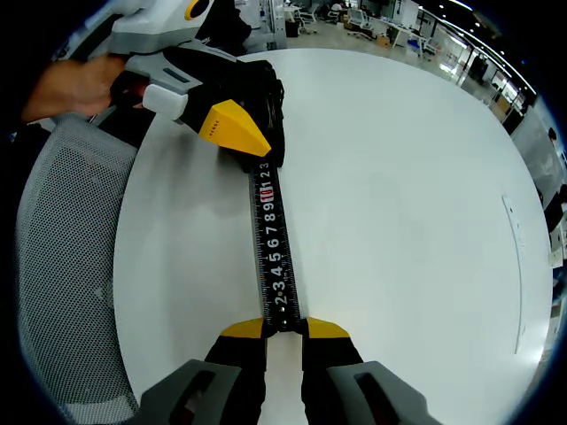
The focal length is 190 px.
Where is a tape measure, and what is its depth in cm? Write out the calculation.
Location: (275, 265)
Edges: (255, 249), (289, 244)
Apparent size = √((289 − 255)² + (249 − 244)²) = 34 px
Real size ≈ 2.2 cm
Distance from the camera = focal length × real size ÷ apparent size = 190 × 2.2 ÷ 34 = 12.3 cm
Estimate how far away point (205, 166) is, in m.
0.172
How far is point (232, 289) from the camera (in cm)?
13.4
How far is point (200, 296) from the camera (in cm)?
13.4
